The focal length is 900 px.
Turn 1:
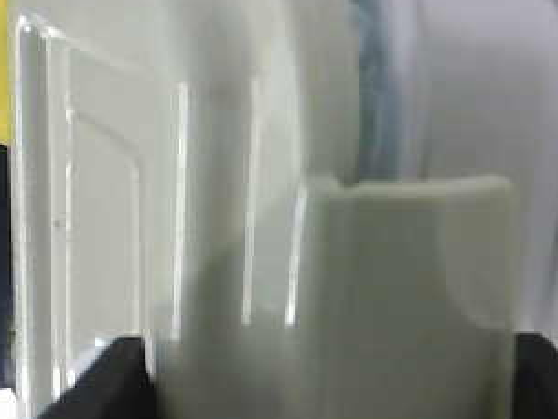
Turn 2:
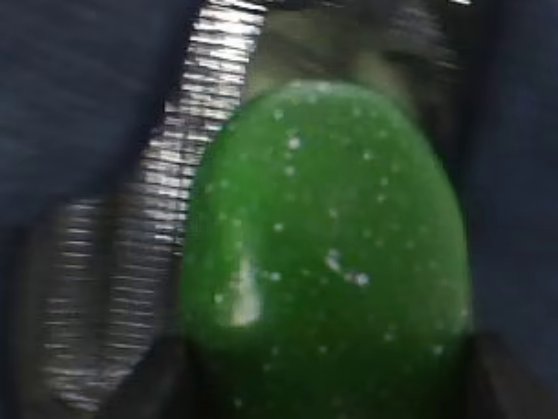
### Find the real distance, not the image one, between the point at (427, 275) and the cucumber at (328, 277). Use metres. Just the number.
0.012

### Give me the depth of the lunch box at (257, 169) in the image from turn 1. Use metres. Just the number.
0.094

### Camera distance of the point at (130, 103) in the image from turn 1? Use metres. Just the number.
0.118

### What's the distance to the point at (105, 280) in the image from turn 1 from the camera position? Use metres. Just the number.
0.136

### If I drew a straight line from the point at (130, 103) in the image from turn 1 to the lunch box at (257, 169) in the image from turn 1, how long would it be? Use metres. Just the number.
0.031

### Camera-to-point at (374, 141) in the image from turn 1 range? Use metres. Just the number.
0.091

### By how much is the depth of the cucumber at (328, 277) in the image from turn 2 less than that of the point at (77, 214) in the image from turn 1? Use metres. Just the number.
0.037

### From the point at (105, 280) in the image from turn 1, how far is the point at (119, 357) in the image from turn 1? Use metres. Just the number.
0.029

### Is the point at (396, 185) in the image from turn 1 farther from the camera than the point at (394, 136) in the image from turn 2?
no

